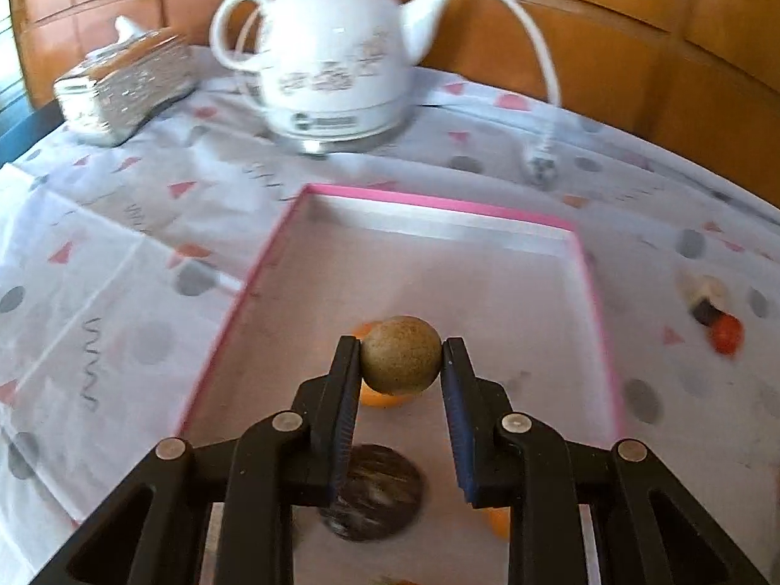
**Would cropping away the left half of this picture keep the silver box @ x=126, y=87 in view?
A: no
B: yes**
A

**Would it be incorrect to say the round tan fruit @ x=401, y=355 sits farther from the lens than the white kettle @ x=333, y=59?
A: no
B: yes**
B

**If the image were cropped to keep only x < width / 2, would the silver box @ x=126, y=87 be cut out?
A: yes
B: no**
B

